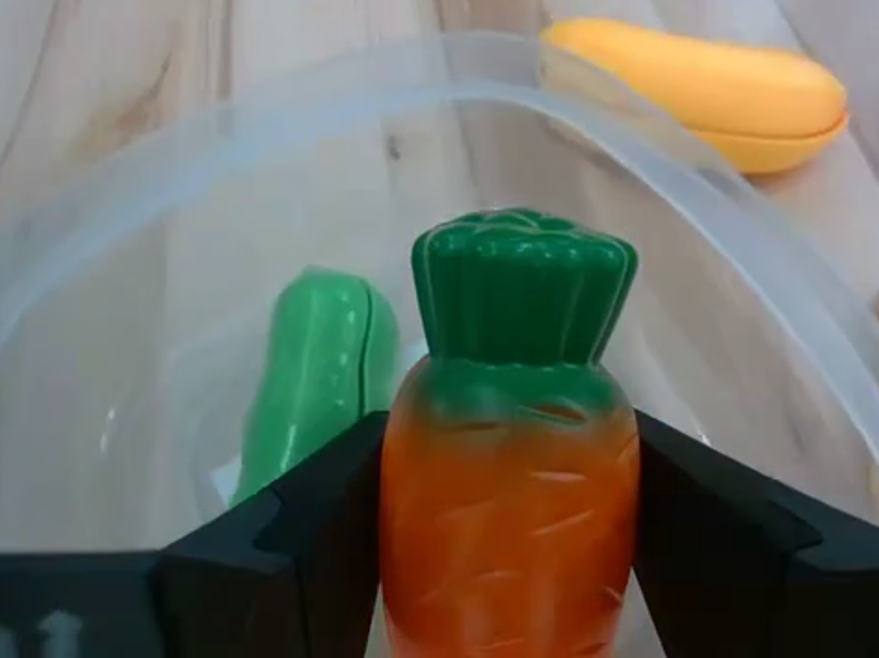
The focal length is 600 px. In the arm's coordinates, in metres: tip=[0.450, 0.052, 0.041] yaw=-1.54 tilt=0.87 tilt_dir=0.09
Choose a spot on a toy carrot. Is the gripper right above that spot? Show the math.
Toy carrot: at (510, 474)
Where the gripper would land: (496, 435)
Gap right in the image ≈ 0.001 m
Gap up in the image ≈ -0.015 m
Image right, in the arm's axes = (cos(yaw), sin(yaw)) = (cos(-1.54), sin(-1.54)) = (0.031, -1.000)
Image up, in the arm's axes = (-sin(yaw), cos(yaw)) = (1.000, 0.031)
Move = gap right · image right + gap up · image up = 0.001 · (0.031, -1.000) + (-0.015) · (1.000, 0.031) = (-0.015, -0.001) m
Goal = tip + move = (0.450, 0.052) + (-0.015, -0.001) = (0.435, 0.051) m
Distance to move = √((-0.015)² + (-0.001)²) = 0.015 m
Lined up (within 0.02 m)? 0.015 < 0.02, so yes
